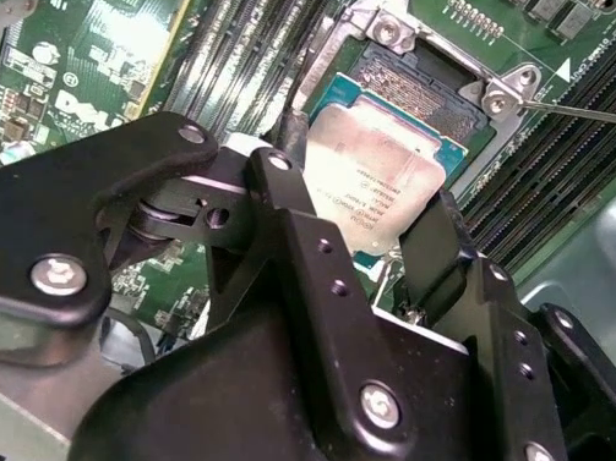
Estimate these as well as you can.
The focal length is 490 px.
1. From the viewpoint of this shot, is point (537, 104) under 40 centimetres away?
yes
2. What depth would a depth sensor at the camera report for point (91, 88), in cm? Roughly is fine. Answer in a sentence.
Point (91, 88) sits about 18 centimetres away.
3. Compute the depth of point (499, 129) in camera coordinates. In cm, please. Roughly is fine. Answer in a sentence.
The depth is 17 centimetres.
